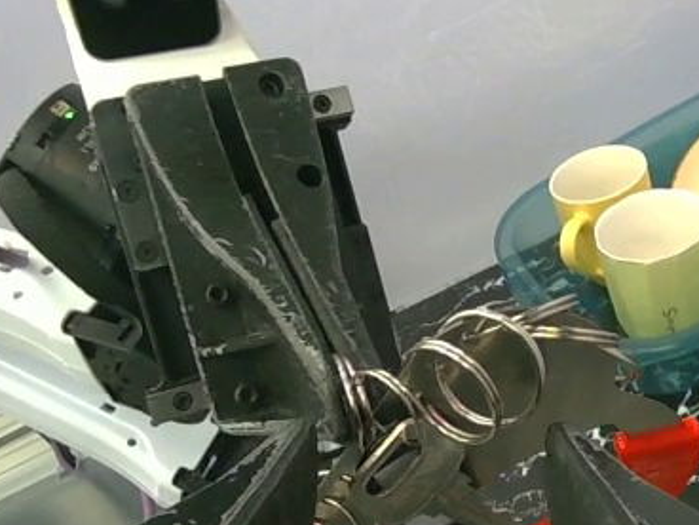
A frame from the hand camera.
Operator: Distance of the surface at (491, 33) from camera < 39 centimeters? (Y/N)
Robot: N
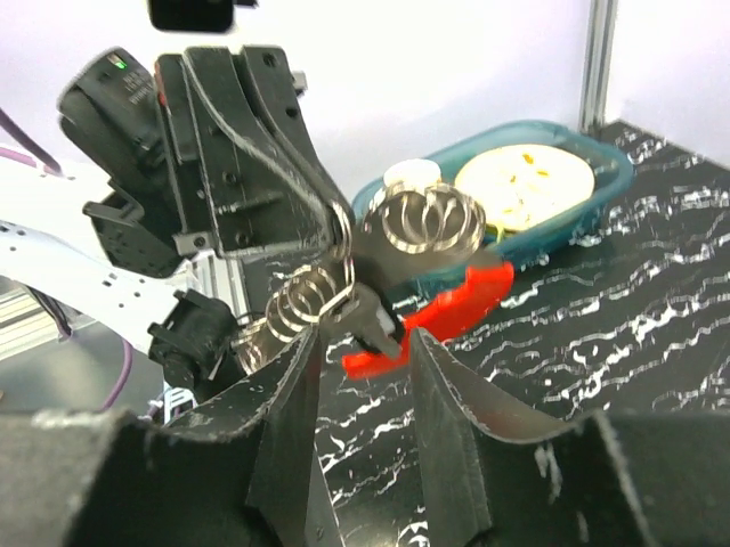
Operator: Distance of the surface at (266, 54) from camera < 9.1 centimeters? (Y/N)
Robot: N
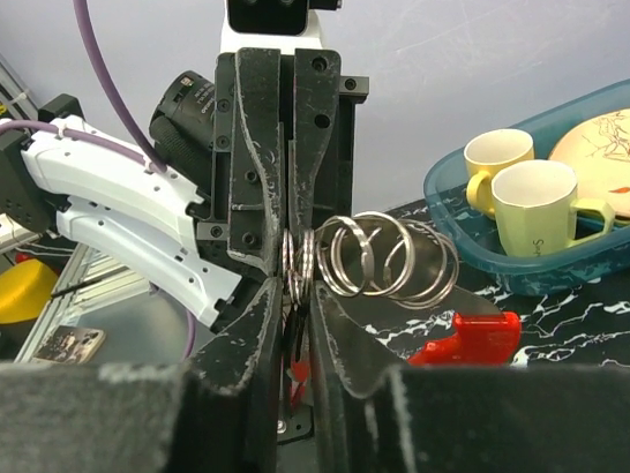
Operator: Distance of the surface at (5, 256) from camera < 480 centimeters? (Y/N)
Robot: Y
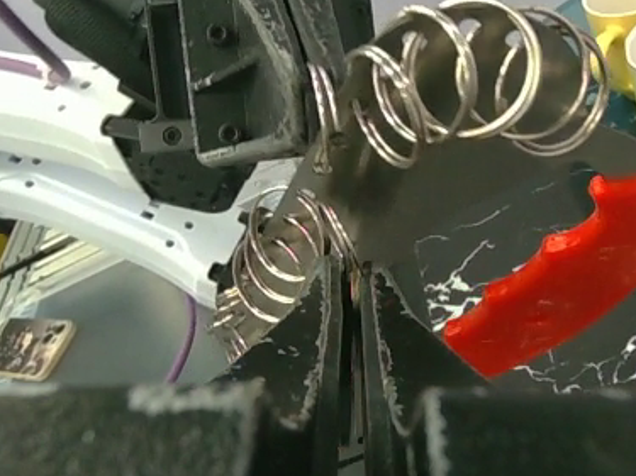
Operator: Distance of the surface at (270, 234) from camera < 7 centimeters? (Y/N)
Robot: N
